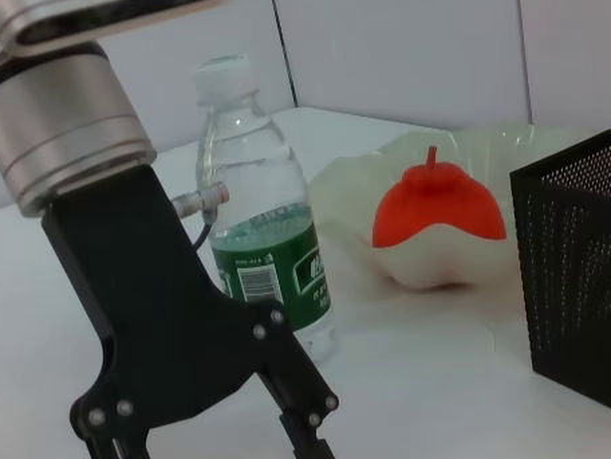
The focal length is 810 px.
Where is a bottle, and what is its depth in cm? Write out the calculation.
Position in the image: (263, 239)
Endpoints: (213, 222), (306, 202)
Span in pixels = √((306 - 213)² + (222 - 202)²) = 95 px
Real span ≈ 5.2 cm
Distance = focal length × real span / span in pixels = 810 × 5.2 / 95 = 44.3 cm
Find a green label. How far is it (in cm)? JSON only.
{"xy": [284, 271], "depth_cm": 43.8}
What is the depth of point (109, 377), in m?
0.264
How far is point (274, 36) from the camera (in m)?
1.046
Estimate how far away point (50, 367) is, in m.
0.525
